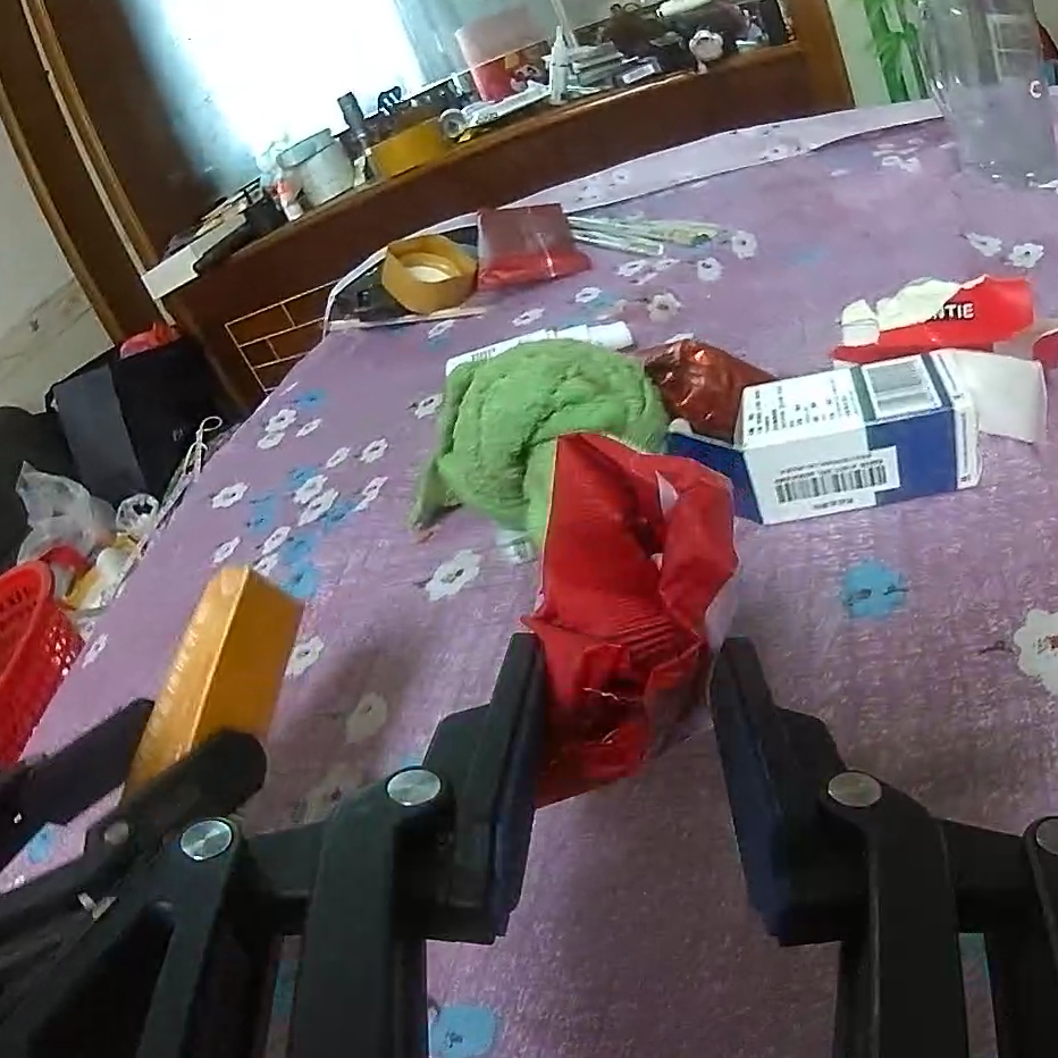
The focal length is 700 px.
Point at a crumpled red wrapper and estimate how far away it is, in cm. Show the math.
Pixel: (627, 587)
Edge pixels: (592, 789), (656, 454)
Size in the image = sqrt((656 - 592)^2 + (789 - 454)^2) = 341 px
Actual size: about 5.9 cm
Depth = focal length * actual size / size in the image = 700 * 5.9 / 341 = 12.1 cm
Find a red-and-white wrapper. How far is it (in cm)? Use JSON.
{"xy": [956, 309], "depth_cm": 21.2}
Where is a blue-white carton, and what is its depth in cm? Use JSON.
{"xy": [854, 428], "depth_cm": 20.5}
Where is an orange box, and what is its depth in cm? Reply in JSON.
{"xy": [229, 655], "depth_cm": 15.7}
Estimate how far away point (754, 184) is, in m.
0.556
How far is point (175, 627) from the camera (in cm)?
30.8
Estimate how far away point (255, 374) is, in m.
1.207
